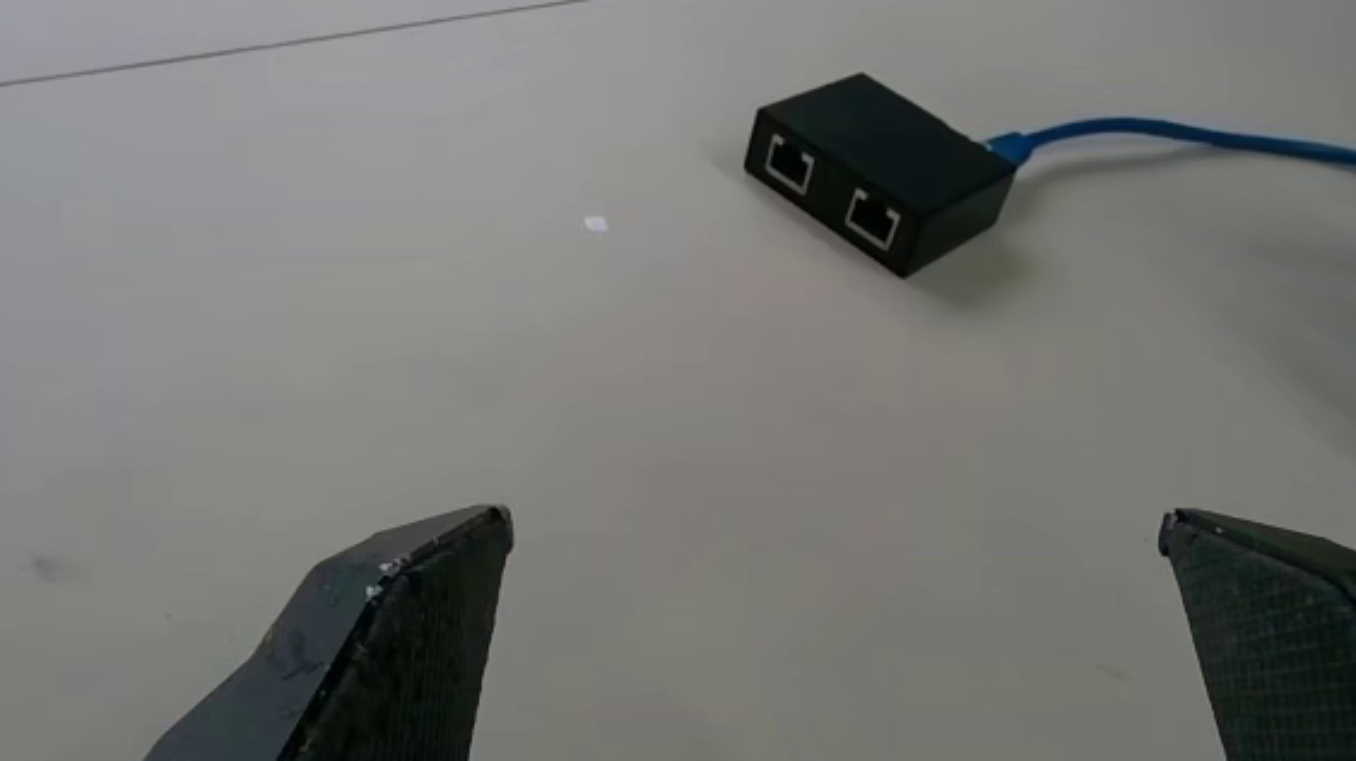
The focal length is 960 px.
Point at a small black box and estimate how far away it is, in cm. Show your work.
Position in the image: (849, 150)
Endpoints: (772, 105), (976, 232)
Size in pixels = sqrt((976 - 772)**2 + (232 - 105)**2) = 240 px
True size ~ 6.2 cm
Distance from the camera = focal length * true size / size in pixels = 960 * 6.2 / 240 = 24.8 cm
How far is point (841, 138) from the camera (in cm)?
24.1
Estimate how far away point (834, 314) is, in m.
0.22
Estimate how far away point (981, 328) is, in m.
0.23
